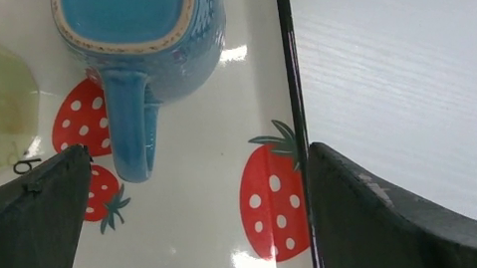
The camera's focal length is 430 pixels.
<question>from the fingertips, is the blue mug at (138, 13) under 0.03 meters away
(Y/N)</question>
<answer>N.</answer>
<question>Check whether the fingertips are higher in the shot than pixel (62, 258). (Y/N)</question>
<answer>Y.</answer>
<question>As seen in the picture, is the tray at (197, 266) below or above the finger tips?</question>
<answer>In the picture, the tray at (197, 266) is below the finger tips.</answer>
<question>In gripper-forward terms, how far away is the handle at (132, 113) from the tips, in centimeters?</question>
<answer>Approx. 2.4 centimeters.</answer>
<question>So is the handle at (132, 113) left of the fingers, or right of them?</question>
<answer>For the handle at (132, 113), it's left.</answer>
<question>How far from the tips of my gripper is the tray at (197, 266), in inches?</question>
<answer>About 4.9 inches.</answer>
